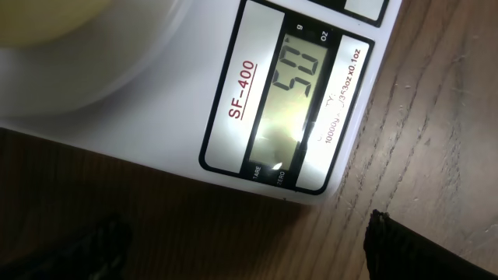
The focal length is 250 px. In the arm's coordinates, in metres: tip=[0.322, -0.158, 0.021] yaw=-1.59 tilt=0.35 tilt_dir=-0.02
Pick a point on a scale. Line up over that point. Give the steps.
Scale: at (234, 109)
Going straight down, the gripper lands at: (247, 201)
Gap right in the image ≈ -0.006 m
Gap up in the image ≈ 0.045 m
Image right, in the arm's axes = (cos(yaw), sin(yaw)) = (cos(-1.59), sin(-1.59)) = (-0.019, -1.000)
Image up, in the arm's axes = (-sin(yaw), cos(yaw)) = (1.000, -0.019)
Move = gap right * image right + gap up * image up = -0.006 * (-0.019, -1.000) + 0.045 * (1.000, -0.019) = (0.045, 0.005) m
New position = tip + move = (0.322, -0.158) + (0.045, 0.005) = (0.367, -0.153) m
Length of the move = sqrt(0.045^2 + 0.005^2) = 0.045 m
Lined up before moving (within 0.02 m)? 0.045 >= 0.02, so no
